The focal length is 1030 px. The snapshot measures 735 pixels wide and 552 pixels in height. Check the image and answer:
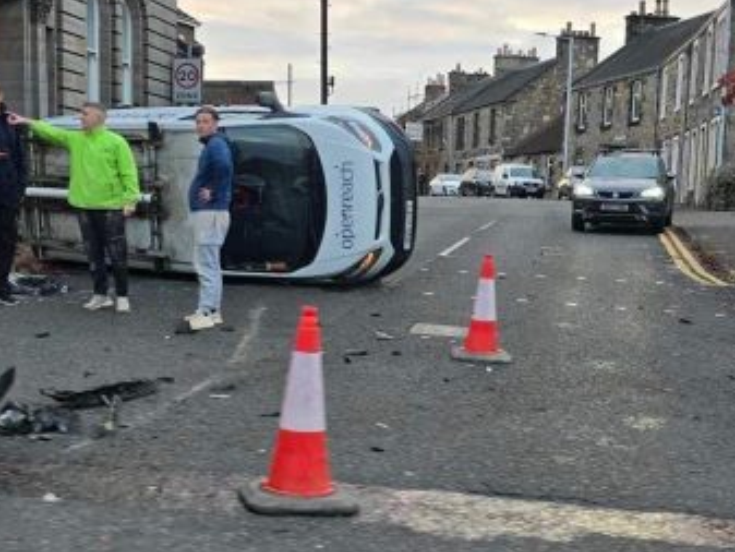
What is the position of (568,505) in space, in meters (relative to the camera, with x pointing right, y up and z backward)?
(0.87, -1.00, -4.51)

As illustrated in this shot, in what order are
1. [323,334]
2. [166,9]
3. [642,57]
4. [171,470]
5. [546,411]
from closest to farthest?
[171,470] → [546,411] → [323,334] → [166,9] → [642,57]

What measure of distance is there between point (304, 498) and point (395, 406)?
1.91m

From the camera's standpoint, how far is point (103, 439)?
520cm

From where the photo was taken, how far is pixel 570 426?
19.2ft

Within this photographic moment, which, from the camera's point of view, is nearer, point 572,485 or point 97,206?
point 572,485

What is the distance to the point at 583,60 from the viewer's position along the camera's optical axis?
6431 centimetres

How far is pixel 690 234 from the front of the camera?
66.3ft

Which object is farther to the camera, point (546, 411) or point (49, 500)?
point (546, 411)

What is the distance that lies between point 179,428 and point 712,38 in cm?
3467

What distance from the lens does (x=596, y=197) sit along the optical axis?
67.2ft

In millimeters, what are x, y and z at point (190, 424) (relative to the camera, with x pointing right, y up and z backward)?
(-952, -798, -5588)

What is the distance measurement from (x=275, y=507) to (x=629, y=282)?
9.60m

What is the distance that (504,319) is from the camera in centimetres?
978

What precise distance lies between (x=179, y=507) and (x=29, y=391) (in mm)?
2254

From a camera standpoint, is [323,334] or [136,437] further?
[323,334]

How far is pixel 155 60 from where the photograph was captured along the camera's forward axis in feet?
84.0

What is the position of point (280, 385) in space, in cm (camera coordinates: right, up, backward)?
(-56, -70, -665)

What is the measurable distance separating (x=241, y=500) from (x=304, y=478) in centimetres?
28

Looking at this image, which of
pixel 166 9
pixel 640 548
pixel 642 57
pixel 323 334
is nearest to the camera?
pixel 640 548

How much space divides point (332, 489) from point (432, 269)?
9.48 m

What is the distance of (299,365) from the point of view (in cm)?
439

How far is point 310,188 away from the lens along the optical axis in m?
10.8
